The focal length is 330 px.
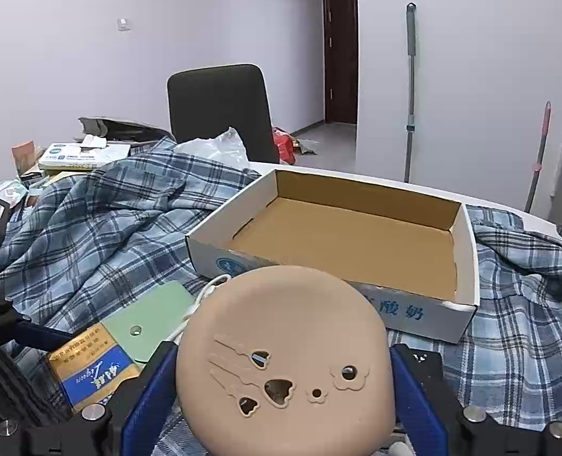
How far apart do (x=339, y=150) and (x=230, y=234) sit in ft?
9.94

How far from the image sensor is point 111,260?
0.33 metres

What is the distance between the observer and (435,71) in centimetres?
113.1

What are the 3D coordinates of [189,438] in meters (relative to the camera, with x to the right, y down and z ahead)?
(-0.054, 0.122, 0.158)

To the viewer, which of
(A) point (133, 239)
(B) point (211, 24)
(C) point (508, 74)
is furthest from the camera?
(B) point (211, 24)

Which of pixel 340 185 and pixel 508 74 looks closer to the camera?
pixel 340 185

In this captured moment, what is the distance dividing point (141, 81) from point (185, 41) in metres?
0.48

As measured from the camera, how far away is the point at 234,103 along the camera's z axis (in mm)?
1100

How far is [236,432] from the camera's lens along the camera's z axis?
0.08 meters

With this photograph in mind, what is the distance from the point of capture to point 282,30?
292.3 centimetres

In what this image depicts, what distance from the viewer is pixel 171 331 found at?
0.23 m

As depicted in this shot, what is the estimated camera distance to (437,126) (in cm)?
123.4

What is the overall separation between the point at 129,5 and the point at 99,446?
2161 mm

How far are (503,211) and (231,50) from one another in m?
2.55

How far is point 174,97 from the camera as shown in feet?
3.50

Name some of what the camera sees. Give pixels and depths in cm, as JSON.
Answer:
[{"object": "cardboard box", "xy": [467, 272], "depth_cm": 24.6}, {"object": "plaid cloth", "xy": [547, 331], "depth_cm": 20.9}]

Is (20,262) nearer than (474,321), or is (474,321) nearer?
(474,321)

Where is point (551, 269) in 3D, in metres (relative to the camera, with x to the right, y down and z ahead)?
(0.271, 0.033, 0.241)
